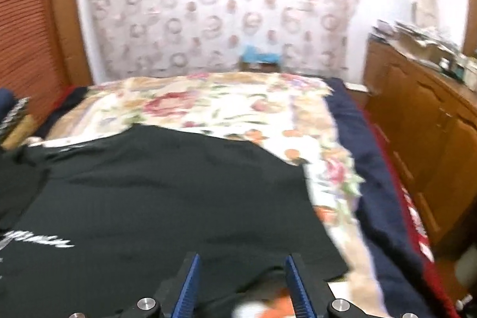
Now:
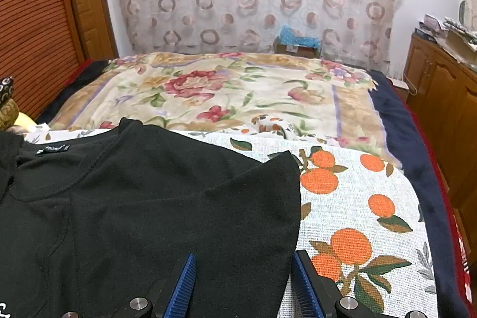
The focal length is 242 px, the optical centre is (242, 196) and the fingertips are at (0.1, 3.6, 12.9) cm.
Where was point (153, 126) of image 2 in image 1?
[157, 128]
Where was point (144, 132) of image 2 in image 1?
[151, 131]
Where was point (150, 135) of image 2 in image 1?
[157, 133]
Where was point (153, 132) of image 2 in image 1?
[158, 131]
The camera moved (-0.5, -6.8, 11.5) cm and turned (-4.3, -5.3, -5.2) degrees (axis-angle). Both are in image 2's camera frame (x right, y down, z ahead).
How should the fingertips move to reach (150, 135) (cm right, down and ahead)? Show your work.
Same point in image 1: (157, 133)
Lens distortion: too large to triangulate
Depth by eye ≈ 18.3 cm
Right of the camera ≈ -7.5 cm
Down from the camera ≈ -5.0 cm
From the fingertips = (right, down, depth) − fingertips = (-7.5, -5.0, 18.3) − (0.1, 3.6, 12.9) = (-7.6, -8.6, 5.4) cm
Is that point where the fingertips would close? no
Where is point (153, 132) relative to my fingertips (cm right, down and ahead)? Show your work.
Same point in image 1: (158, 131)
Lens distortion: too large to triangulate
Depth by eye ≈ 18.5 cm
Right of the camera ≈ -7.3 cm
Down from the camera ≈ -5.3 cm
From the fingertips = (right, down, depth) − fingertips = (-7.3, -5.3, 18.5) − (0.1, 3.6, 12.9) = (-7.4, -8.9, 5.6) cm
Is that point where the fingertips would close? no
